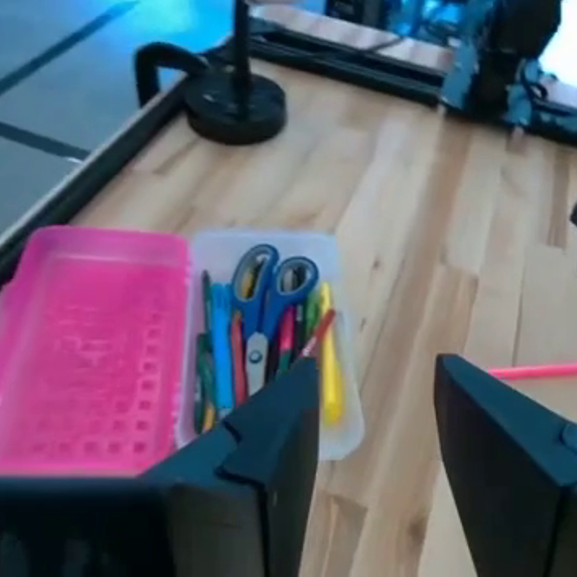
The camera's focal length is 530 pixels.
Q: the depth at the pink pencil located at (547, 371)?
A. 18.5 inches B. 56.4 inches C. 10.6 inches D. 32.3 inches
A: A
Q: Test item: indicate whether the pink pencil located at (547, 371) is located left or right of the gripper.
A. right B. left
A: A
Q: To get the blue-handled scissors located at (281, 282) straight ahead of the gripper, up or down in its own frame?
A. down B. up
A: A
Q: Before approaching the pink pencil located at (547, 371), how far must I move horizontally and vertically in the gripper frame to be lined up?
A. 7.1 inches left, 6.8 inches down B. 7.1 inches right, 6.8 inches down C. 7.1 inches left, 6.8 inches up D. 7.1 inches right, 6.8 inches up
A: B
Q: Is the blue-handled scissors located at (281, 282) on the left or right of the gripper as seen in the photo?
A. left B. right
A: A
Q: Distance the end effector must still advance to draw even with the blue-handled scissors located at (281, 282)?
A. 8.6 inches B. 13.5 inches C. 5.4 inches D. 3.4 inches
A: B
